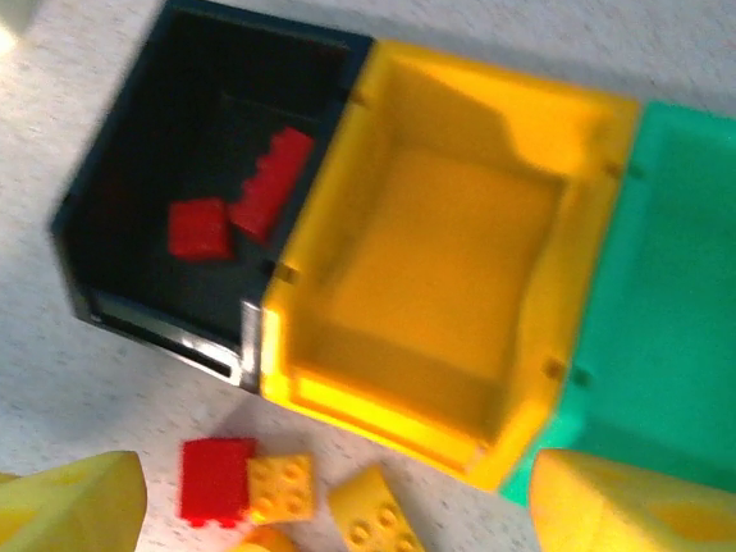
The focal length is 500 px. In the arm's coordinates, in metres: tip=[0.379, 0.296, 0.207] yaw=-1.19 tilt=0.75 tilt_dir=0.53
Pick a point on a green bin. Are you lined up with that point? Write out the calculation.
Green bin: pixel (672, 311)
Spot straight below the gripper: (384, 450)
Error right in the image ~ 0.155 m
Error up in the image ~ 0.068 m
Image right, in the arm's axes = (cos(yaw), sin(yaw)) = (cos(-1.19), sin(-1.19)) = (0.372, -0.928)
Image up, in the arm's axes = (-sin(yaw), cos(yaw)) = (0.928, 0.372)
Move = error right * image right + error up * image up = 0.155 * (0.372, -0.928) + 0.068 * (0.928, 0.372) = (0.121, -0.119) m
Target = tip + move = (0.379, 0.296) + (0.121, -0.119) = (0.500, 0.177) m
Distance to move = sqrt(0.121**2 + (-0.119)**2) = 0.170 m
Lined up (within 0.02 m)? 0.170 >= 0.02, so no
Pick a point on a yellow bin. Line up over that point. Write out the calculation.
Yellow bin: pixel (301, 299)
Spot straight below the gripper: (384, 450)
Error right in the image ~ -0.030 m
Error up in the image ~ 0.067 m
Image right, in the arm's axes = (cos(yaw), sin(yaw)) = (cos(-1.19), sin(-1.19)) = (0.372, -0.928)
Image up, in the arm's axes = (-sin(yaw), cos(yaw)) = (0.928, 0.372)
Move = error right * image right + error up * image up = -0.030 * (0.372, -0.928) + 0.067 * (0.928, 0.372) = (0.051, 0.053) m
Target = tip + move = (0.379, 0.296) + (0.051, 0.053) = (0.430, 0.349) m
Distance to move = sqrt(0.051**2 + 0.053**2) = 0.074 m
Lined up before the move (within 0.02 m)? 0.074 >= 0.02, so no
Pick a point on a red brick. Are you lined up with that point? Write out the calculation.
Red brick: pixel (218, 478)
Spot straight below the gripper: (384, 450)
Error right in the image ~ -0.081 m
Error up in the image ~ -0.012 m
Image right, in the arm's axes = (cos(yaw), sin(yaw)) = (cos(-1.19), sin(-1.19)) = (0.372, -0.928)
Image up, in the arm's axes = (-sin(yaw), cos(yaw)) = (0.928, 0.372)
Move = error right * image right + error up * image up = -0.081 * (0.372, -0.928) + (-0.012) * (0.928, 0.372) = (-0.041, 0.071) m
Target = tip + move = (0.379, 0.296) + (-0.041, 0.071) = (0.338, 0.367) m
Distance to move = sqrt((-0.041)**2 + 0.071**2) = 0.082 m
Lined up (within 0.02 m)? 0.082 >= 0.02, so no
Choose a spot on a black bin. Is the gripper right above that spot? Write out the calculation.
Black bin: pixel (109, 196)
Spot straight below the gripper: (384, 450)
Error right in the image ~ -0.136 m
Error up in the image ~ 0.131 m
Image right, in the arm's axes = (cos(yaw), sin(yaw)) = (cos(-1.19), sin(-1.19)) = (0.372, -0.928)
Image up, in the arm's axes = (-sin(yaw), cos(yaw)) = (0.928, 0.372)
Move = error right * image right + error up * image up = -0.136 * (0.372, -0.928) + 0.131 * (0.928, 0.372) = (0.071, 0.175) m
Target = tip + move = (0.379, 0.296) + (0.071, 0.175) = (0.450, 0.471) m
Distance to move = sqrt(0.071**2 + 0.175**2) = 0.189 m
Lined up (within 0.02 m)? 0.189 >= 0.02, so no
